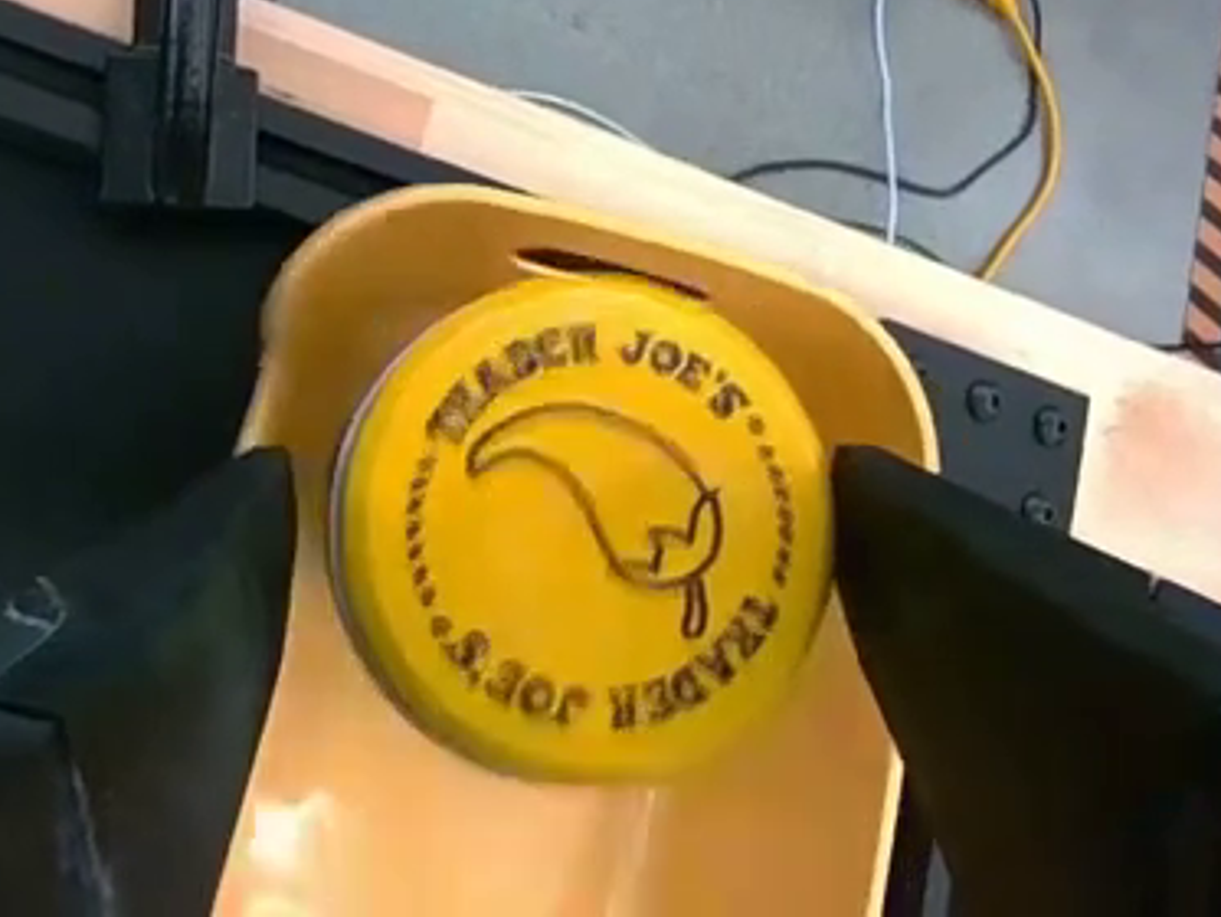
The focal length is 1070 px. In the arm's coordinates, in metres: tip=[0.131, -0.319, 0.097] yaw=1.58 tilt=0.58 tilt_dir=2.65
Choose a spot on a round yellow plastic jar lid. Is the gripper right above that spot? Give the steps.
Round yellow plastic jar lid: pixel (584, 542)
Where the gripper would land: (590, 500)
Error right in the image ≈ -0.004 m
Error up in the image ≈ -0.004 m
Image right, in the arm's axes = (cos(yaw), sin(yaw)) = (cos(1.58), sin(1.58)) = (-0.009, 1.000)
Image up, in the arm's axes = (-sin(yaw), cos(yaw)) = (-1.000, -0.009)
Move = error right · image right + error up · image up = -0.004 · (-0.009, 1.000) + (-0.004) · (-1.000, -0.009) = (0.004, -0.004) m
New position = tip + move = (0.131, -0.319) + (0.004, -0.004) = (0.135, -0.323) m
Length of the move = √(0.004² + (-0.004)²) = 0.006 m
Lined up (within 0.02 m)? 0.006 < 0.02, so yes
